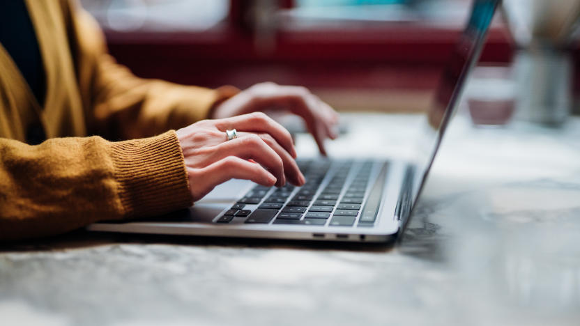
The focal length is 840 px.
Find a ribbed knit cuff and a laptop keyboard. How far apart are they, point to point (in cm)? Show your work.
Ribbed knit cuff: at (151, 175), depth ≈ 54.6 cm
Laptop keyboard: at (315, 197), depth ≈ 59.1 cm
Difference in the image plane ≈ 11.0 cm
Depth difference = 59.1 - 54.6 = 4.5 cm
Straight-line distance = √(difference in the image plane² + depth difference²) = √(11.0² + 4.5²) = 11.9 cm
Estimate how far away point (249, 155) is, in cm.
56.6
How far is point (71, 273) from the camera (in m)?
0.489
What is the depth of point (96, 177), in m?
0.537
